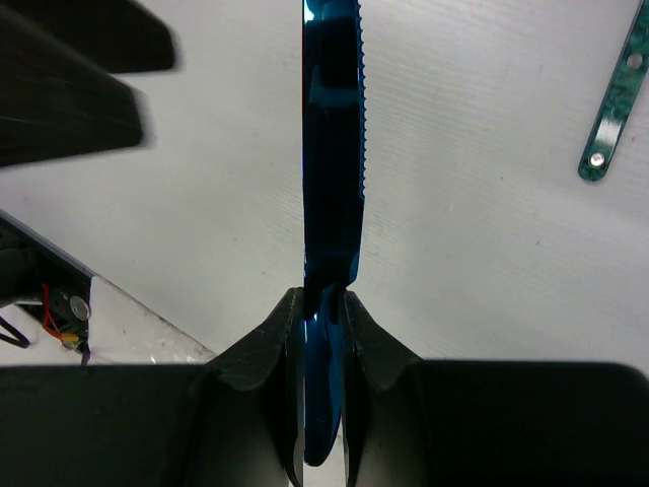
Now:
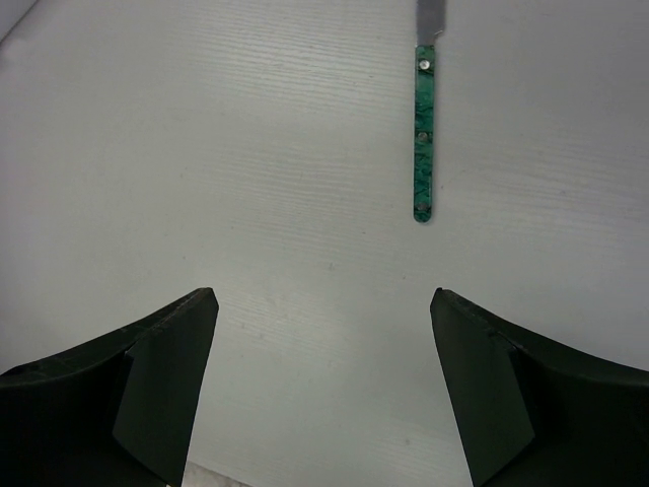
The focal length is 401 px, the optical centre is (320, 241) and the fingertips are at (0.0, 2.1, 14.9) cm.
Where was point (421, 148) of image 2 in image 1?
[627, 81]
